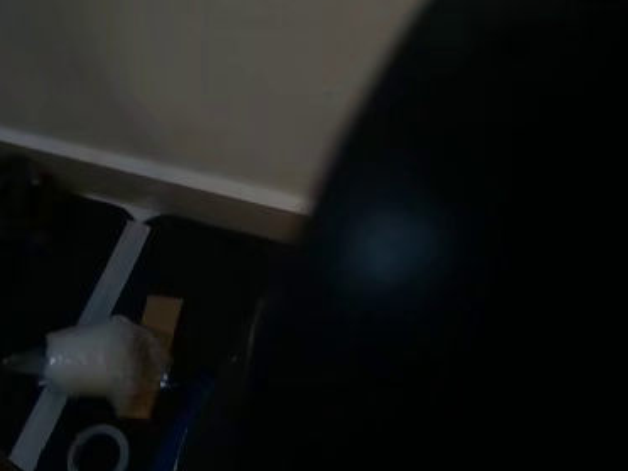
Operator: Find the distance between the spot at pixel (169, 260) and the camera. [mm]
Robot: 730 millimetres
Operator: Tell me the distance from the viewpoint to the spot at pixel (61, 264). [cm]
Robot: 72.6 centimetres
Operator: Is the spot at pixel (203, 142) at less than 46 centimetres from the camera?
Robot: No
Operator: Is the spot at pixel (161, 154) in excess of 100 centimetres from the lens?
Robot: No
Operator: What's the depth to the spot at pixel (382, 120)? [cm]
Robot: 12.9 centimetres
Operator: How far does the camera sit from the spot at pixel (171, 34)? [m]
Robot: 0.476 metres
